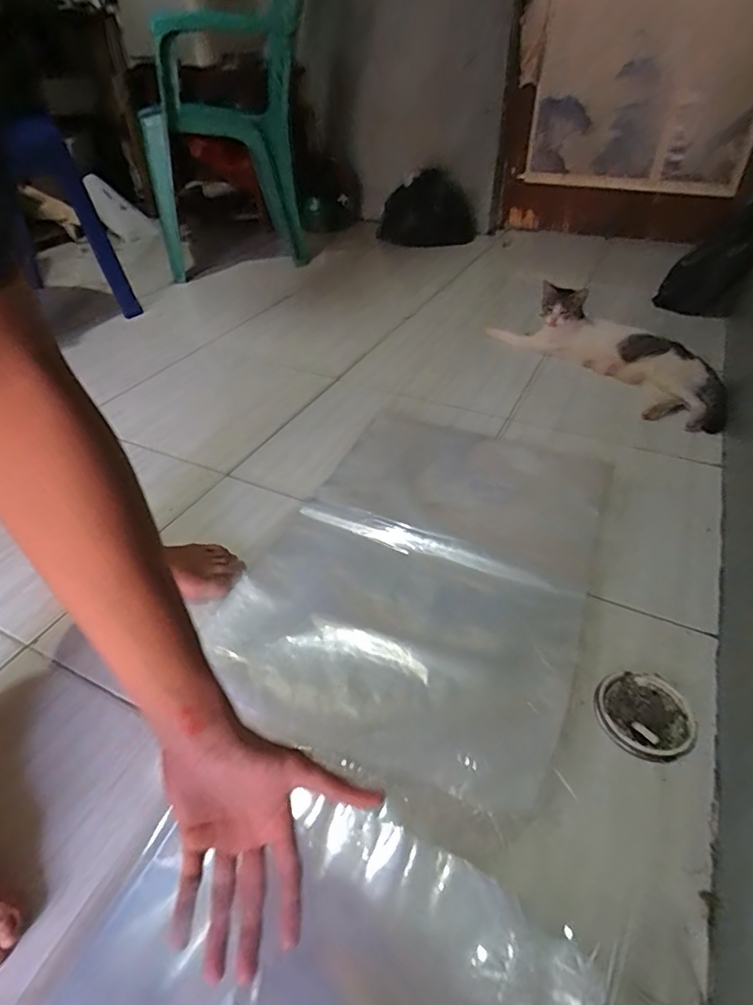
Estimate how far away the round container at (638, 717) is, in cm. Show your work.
Edge pixels: (596, 715), (693, 716)
Actual span ≈ 10.8 cm
Span in pixels = √((693 - 596)² + (716 - 715)²) = 97 px
Focal length ≈ 530 px
Distance from the camera = focal length · actual span / span in pixels = 530 · 10.8 / 97 = 59.0 cm
